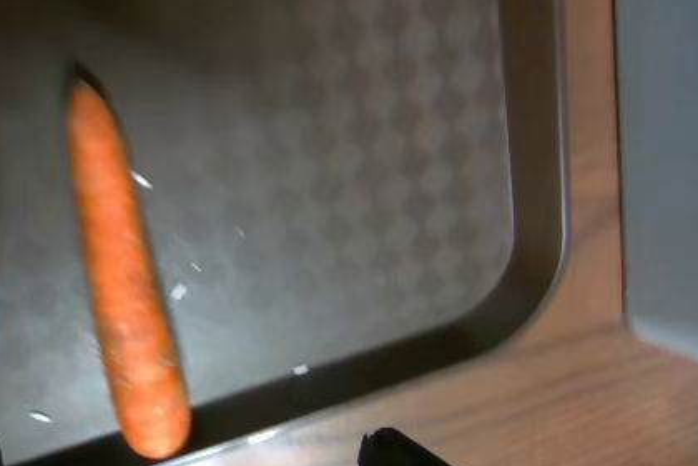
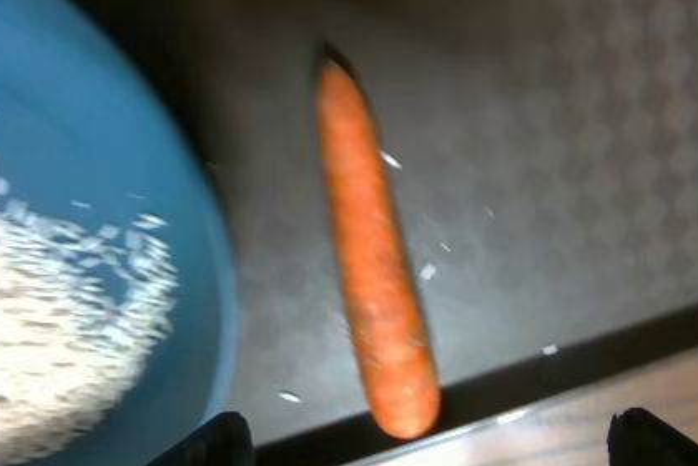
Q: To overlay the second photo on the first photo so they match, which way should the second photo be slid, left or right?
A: left
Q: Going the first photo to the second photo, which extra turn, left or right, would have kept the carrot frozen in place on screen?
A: right
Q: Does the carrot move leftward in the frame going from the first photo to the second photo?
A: no
